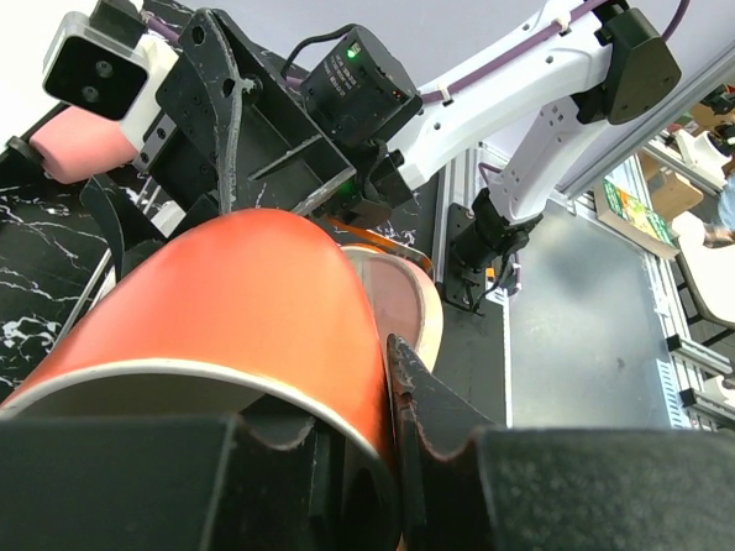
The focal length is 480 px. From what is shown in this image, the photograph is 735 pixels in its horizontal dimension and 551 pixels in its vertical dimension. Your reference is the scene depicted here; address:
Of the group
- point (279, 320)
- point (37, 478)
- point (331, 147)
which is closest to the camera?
point (37, 478)

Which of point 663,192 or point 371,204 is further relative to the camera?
point 663,192

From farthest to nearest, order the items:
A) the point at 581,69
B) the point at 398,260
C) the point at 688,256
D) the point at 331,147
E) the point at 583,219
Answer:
the point at 688,256, the point at 583,219, the point at 398,260, the point at 581,69, the point at 331,147

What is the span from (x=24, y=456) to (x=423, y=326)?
35.0cm

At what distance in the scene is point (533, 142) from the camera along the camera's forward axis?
0.52 meters

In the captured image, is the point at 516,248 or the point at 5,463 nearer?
the point at 5,463

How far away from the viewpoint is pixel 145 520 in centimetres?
3.0

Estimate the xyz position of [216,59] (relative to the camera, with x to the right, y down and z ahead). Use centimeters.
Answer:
(-6.7, -9.5, 21.4)

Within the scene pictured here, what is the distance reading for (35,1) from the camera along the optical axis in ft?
1.77

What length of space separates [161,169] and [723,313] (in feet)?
7.33

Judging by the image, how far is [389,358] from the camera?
12.0cm

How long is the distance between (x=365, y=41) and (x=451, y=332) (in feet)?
1.45

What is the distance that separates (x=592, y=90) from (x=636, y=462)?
1.490 feet

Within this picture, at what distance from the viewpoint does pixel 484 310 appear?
0.71 meters

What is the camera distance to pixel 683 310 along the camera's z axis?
0.98 m

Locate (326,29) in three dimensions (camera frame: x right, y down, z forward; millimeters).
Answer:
(-68, -412, 807)

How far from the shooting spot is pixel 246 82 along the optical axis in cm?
21.7

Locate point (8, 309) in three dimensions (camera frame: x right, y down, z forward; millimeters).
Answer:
(-327, 31, 439)

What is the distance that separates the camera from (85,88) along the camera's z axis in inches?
10.25

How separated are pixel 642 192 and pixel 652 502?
53.64 inches

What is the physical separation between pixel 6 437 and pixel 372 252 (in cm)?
44.1

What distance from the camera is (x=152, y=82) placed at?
0.27 meters

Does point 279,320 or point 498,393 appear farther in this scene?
point 498,393
